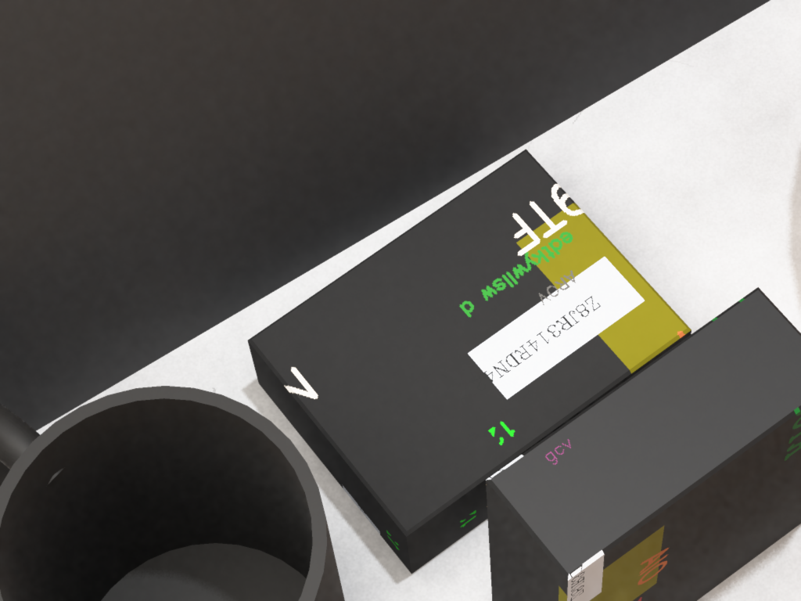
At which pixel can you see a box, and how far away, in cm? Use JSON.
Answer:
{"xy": [461, 352], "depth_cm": 56.5}

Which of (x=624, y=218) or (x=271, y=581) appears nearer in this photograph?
(x=271, y=581)

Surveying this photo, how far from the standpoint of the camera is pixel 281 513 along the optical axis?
53.2cm

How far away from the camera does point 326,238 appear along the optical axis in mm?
599

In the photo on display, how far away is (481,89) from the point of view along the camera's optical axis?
58.3 cm

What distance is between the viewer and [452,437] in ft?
1.82

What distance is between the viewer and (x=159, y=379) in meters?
0.60

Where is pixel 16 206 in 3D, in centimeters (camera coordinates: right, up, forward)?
(-8.4, 2.1, 50.4)

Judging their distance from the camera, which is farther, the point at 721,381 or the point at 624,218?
the point at 624,218

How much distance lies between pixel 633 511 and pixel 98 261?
0.14 m

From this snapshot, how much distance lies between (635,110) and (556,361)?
0.09 m

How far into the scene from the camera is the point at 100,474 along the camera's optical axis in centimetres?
51.7

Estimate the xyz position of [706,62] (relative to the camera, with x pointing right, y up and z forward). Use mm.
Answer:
(84, 65, 630)

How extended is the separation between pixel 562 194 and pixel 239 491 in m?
0.12

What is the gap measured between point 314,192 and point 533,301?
0.06m

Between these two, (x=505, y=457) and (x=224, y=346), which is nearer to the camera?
(x=505, y=457)

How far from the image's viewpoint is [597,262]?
57.4cm

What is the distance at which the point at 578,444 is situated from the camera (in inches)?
19.25
